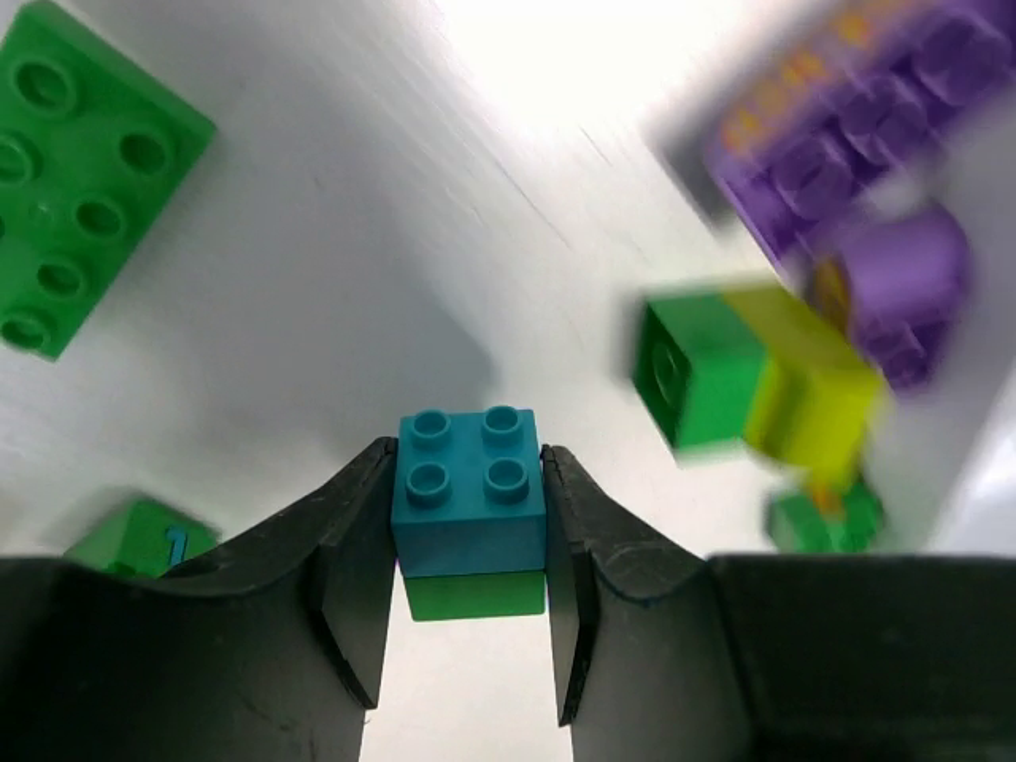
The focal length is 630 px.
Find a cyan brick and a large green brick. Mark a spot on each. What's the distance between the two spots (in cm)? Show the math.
Cyan brick: at (469, 505), depth ≈ 12.7 cm
Large green brick: at (80, 175), depth ≈ 11.1 cm
Offset in the image plane ≈ 9.3 cm
Depth offset = 12.7 − 11.1 = 1.6 cm
Distance = √(offset in the image plane² + depth offset²) = √(9.3² + 1.6²) = 9.4 cm
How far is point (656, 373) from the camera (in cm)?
16.7
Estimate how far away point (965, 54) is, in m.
0.119
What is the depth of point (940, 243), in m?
0.153
